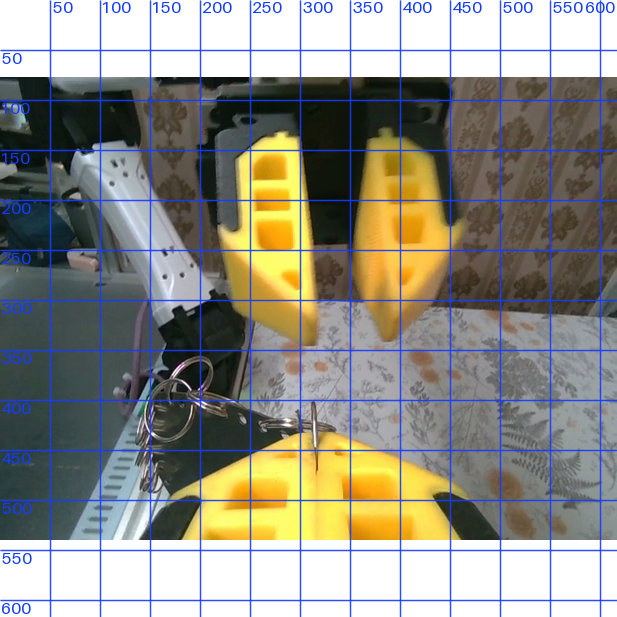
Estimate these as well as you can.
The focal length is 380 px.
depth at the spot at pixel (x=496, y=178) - 25.5in
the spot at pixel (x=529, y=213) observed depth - 26.9in
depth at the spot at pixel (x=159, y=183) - 25.5in
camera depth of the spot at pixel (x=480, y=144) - 24.3in
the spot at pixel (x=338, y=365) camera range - 22.4in
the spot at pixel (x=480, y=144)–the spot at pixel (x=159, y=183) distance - 21.5in
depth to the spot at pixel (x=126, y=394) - 19.4in
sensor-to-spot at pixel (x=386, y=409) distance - 20.0in
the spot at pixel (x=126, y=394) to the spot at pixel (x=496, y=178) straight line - 26.6in
